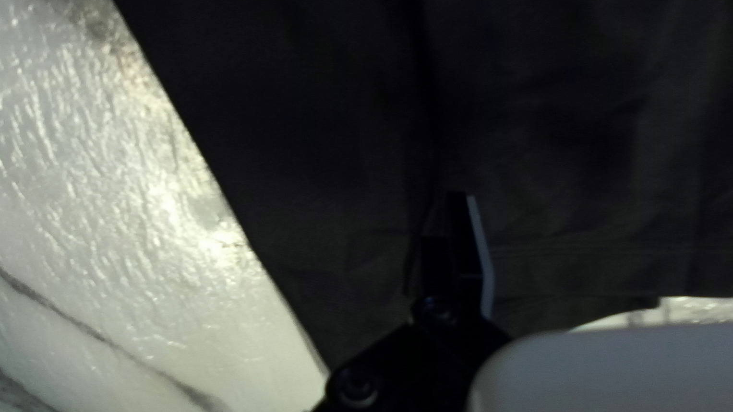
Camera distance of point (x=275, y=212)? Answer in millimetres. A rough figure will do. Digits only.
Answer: 175
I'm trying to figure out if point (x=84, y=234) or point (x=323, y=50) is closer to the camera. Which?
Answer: point (x=323, y=50)
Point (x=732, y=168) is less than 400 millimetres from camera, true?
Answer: yep
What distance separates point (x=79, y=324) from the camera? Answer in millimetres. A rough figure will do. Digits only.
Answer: 201
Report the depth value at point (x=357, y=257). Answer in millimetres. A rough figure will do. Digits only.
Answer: 187
